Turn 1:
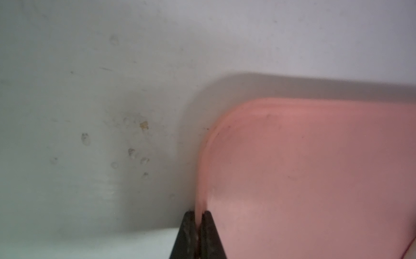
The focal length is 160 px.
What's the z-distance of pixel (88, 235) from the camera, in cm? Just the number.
8.4
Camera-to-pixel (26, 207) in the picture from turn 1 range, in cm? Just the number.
7.3
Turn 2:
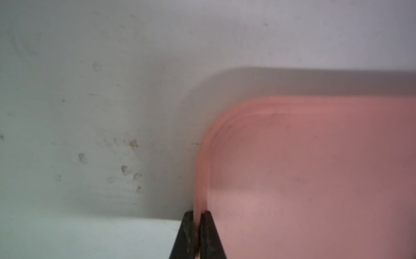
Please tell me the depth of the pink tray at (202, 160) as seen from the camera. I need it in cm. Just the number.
8.8
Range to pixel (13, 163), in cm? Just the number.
7.7
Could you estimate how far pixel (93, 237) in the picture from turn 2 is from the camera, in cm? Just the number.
9.5
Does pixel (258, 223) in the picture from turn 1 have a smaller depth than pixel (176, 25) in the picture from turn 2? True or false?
false
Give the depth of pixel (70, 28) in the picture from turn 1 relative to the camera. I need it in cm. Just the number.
6.4
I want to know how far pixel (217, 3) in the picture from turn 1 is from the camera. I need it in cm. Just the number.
7.5
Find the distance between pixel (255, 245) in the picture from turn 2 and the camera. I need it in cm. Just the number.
10.7
